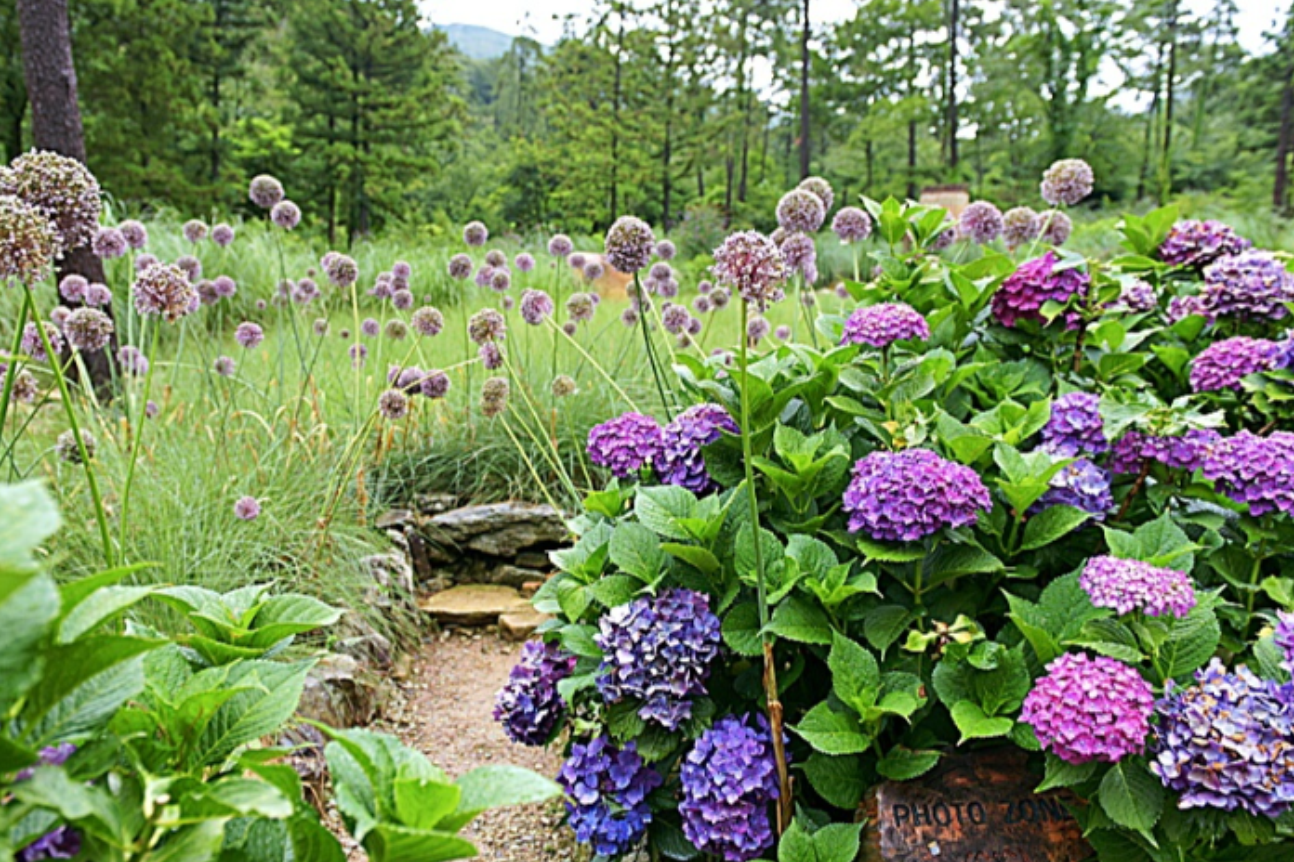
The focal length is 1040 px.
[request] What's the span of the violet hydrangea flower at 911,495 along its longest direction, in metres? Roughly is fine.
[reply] 0.2 metres
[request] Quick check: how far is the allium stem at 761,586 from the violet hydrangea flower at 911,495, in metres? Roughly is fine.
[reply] 0.2 metres
